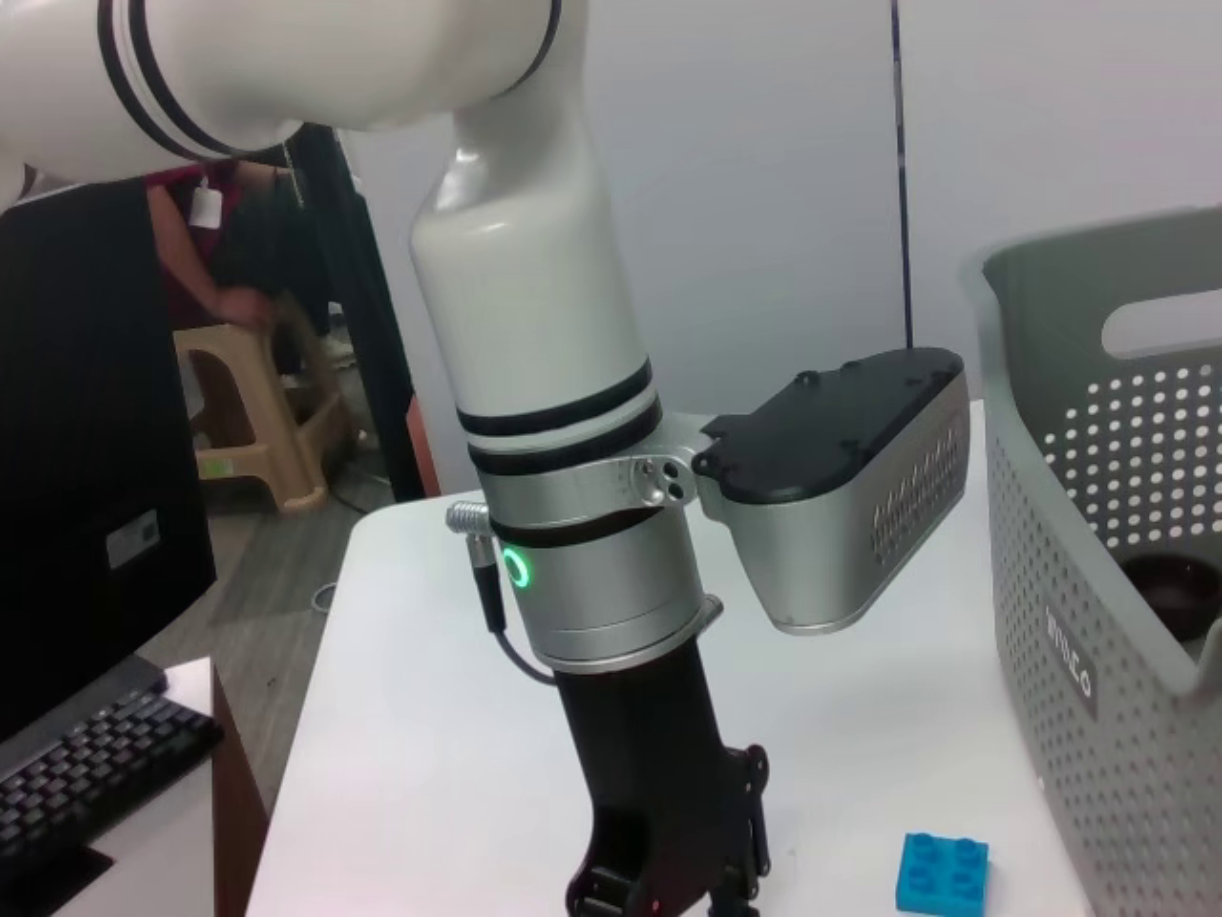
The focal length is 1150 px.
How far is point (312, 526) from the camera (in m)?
2.59
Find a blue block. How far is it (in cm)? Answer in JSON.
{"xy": [946, 870], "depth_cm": 44.4}
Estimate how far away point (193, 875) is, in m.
0.81
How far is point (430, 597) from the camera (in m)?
0.70
